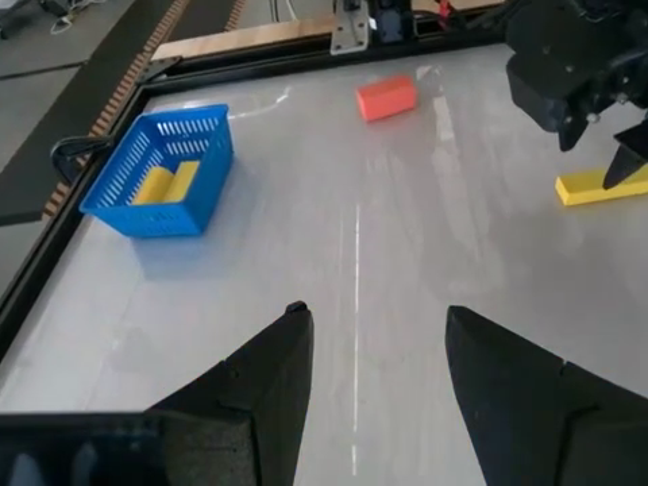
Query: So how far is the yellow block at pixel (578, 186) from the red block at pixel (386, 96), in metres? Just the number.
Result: 0.223
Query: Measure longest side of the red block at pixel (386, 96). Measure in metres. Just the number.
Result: 0.065
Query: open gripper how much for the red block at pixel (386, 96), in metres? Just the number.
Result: 0.037
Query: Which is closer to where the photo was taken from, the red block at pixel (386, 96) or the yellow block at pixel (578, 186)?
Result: yellow block
